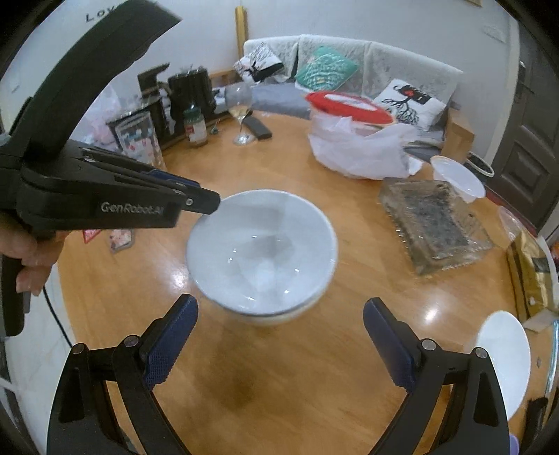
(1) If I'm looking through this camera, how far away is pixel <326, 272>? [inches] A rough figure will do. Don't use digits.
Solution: six inches
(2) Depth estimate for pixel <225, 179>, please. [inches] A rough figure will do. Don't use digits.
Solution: fourteen inches
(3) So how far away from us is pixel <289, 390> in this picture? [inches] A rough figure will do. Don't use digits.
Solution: six inches
